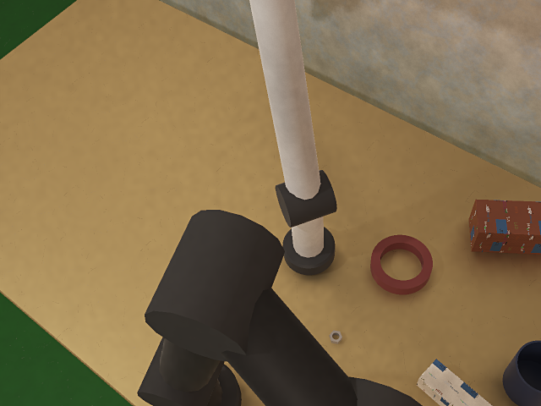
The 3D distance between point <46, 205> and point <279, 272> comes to 0.5 metres.
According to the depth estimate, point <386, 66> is 1.5 metres from the camera.
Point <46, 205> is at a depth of 1.3 metres.
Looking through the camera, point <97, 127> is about 1.4 metres away.
